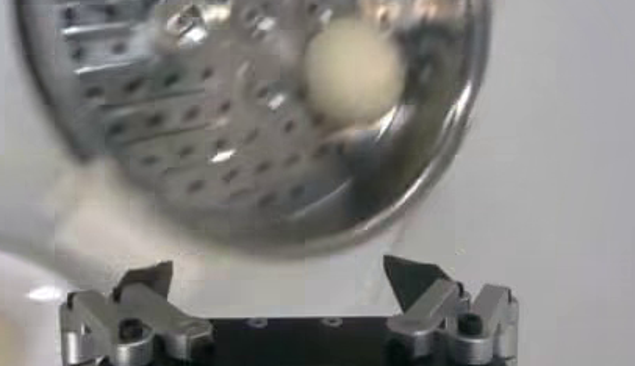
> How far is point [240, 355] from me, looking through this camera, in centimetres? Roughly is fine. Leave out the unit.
15
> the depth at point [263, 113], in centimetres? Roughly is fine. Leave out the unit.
35
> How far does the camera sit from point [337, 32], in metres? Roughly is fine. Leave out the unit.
0.36
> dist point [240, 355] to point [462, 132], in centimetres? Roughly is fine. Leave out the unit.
25
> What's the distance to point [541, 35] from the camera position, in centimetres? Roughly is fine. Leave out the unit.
62
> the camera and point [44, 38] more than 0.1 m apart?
Yes
